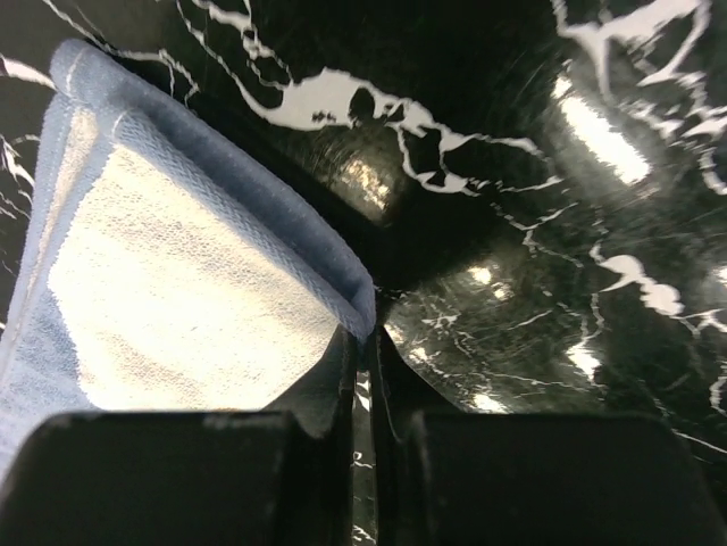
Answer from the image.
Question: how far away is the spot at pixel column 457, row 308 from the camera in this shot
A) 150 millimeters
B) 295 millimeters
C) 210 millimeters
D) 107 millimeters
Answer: A)

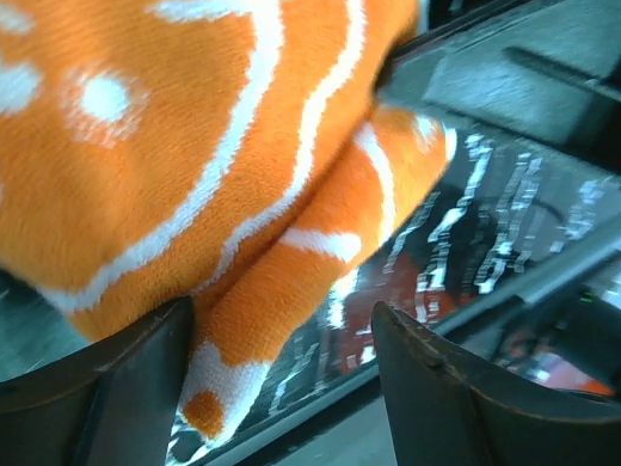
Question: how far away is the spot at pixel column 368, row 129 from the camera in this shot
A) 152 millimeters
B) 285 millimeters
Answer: A)

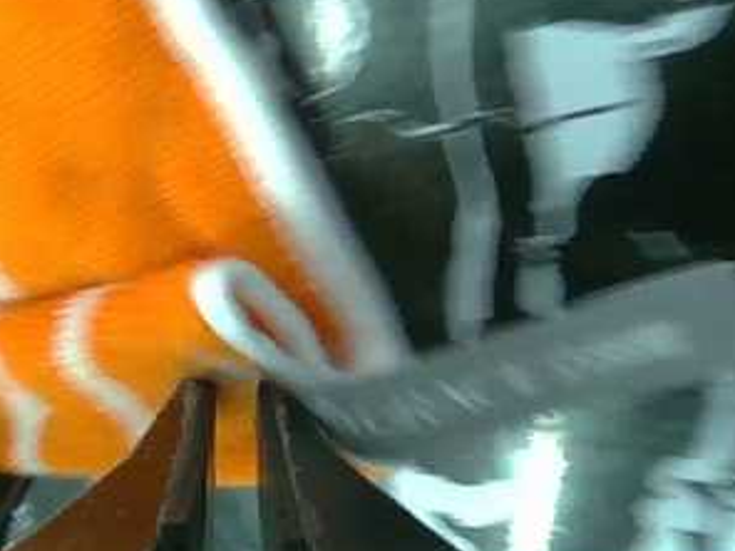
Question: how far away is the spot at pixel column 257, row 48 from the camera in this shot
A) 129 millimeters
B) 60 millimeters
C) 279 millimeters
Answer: A)

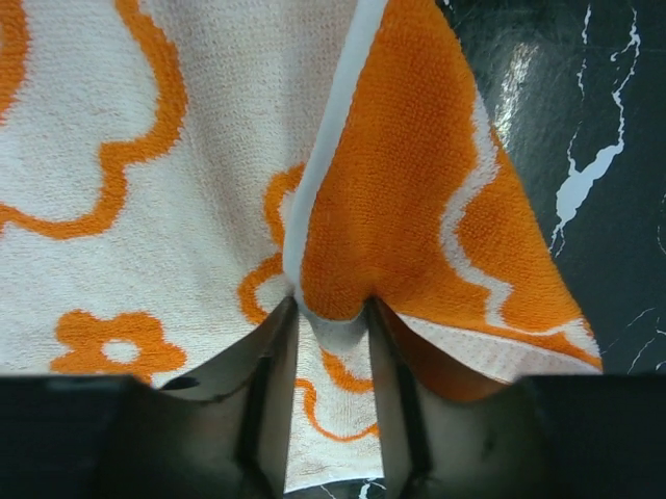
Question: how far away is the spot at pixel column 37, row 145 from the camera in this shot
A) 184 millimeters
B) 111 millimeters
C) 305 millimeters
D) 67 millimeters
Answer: B)

